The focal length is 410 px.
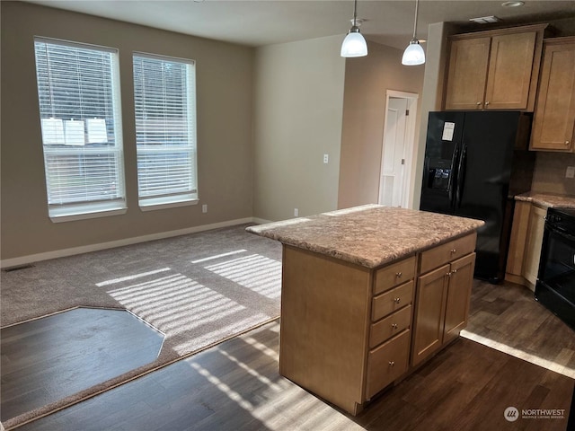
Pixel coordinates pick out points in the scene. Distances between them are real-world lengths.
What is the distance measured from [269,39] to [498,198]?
3.53m

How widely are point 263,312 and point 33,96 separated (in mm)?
3282

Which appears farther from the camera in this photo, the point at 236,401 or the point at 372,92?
the point at 372,92

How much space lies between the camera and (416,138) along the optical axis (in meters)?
6.41

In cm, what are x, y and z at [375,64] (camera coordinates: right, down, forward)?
(117, -202, 550)

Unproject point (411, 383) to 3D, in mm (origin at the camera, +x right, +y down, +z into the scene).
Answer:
(750, 1015, 2484)

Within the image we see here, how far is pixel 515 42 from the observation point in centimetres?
398

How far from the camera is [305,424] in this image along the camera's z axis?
2.11 meters

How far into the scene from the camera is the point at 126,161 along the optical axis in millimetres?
5082

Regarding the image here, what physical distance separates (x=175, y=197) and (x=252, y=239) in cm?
122

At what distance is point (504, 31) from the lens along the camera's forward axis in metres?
4.02

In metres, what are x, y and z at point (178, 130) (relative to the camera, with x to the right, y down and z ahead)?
(-1.49, -1.16, 5.63)

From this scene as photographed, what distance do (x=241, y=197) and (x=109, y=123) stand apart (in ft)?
7.49

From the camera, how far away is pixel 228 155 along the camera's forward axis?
6227mm

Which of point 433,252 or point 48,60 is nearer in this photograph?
point 433,252

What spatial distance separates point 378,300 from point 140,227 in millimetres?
4079

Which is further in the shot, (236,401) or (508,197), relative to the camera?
(508,197)

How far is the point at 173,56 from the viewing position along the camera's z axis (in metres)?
5.34

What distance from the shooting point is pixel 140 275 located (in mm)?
4168

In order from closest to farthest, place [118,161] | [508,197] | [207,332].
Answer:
[207,332]
[508,197]
[118,161]

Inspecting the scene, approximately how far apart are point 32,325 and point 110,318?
1.75 ft

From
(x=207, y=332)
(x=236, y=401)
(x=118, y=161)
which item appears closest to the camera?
(x=236, y=401)

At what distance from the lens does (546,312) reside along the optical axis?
3525 mm
